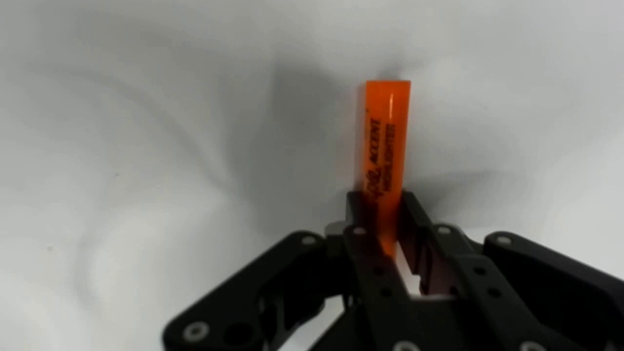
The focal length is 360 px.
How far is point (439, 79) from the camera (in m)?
0.157
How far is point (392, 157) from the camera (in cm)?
14.5
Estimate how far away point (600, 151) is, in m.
0.164
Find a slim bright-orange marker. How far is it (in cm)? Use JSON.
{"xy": [386, 91], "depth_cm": 13.8}
